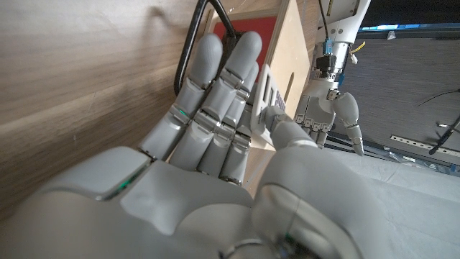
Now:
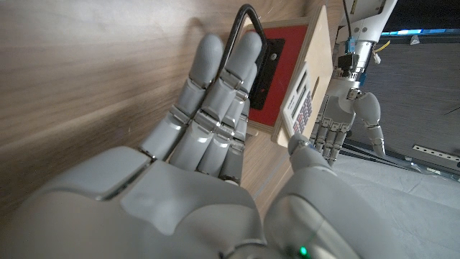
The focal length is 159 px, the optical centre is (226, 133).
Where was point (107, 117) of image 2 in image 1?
[41, 125]
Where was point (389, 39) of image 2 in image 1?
[368, 35]
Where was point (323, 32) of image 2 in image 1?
[294, 24]
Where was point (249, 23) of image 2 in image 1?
[217, 15]
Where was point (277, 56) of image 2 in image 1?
hidden
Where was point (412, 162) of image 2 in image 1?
[390, 151]
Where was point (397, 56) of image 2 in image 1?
[374, 51]
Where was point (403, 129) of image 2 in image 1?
[381, 121]
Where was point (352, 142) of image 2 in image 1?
[335, 134]
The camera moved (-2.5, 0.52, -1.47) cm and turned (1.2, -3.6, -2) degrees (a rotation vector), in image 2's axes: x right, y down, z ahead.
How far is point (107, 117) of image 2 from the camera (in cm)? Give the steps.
Same point in image 1: (41, 125)
Lens distortion: small
Corrected for the turn = (41, 125) rotated by (-1.2, 3.6, 2) degrees = (63, 123)
Parallax in x = 63 − 107 = -44 px
Pixels from centre = 63 − 226 = -163 px
Depth = (focal length × move right − pixels from centre × move ahead) / parallax = (159 × (-2.5) − (-163) × (-1.47)) / (-44) = (-397.5 − 239.61) / (-44) = -637.11 / (-44) = 14.5 cm
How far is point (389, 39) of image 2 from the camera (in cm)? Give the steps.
Same point in image 1: (368, 35)
Lens distortion: small, but non-square pixels can throw off triangulation
Depth by eye ≈ 134.2 cm
